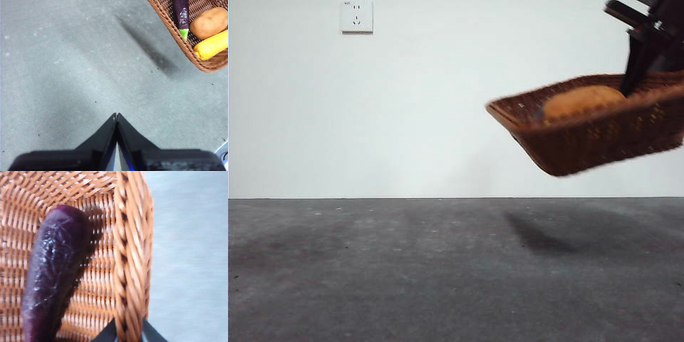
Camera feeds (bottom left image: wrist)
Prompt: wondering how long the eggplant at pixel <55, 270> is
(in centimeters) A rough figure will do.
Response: I'd say 14 centimeters.

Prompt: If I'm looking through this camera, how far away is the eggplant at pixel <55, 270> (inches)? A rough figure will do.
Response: About 7 inches from the camera.

